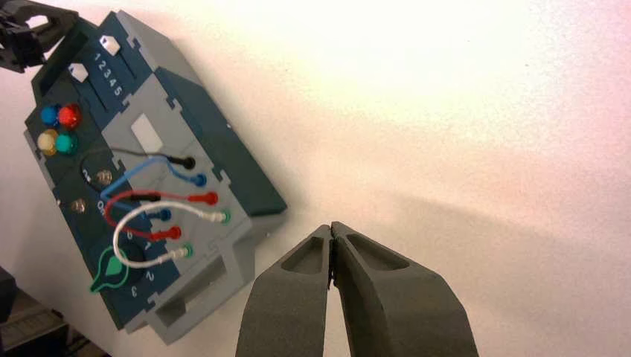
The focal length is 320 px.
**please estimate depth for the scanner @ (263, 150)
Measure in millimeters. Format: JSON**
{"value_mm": null}

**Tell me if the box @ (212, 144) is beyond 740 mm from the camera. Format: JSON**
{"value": false}

